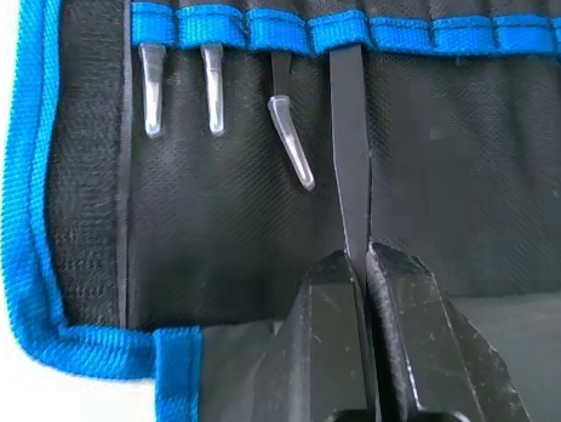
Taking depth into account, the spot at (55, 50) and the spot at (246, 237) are three inches apart.
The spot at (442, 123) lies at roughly five inches from the camera.
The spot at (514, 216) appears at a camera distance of five inches.
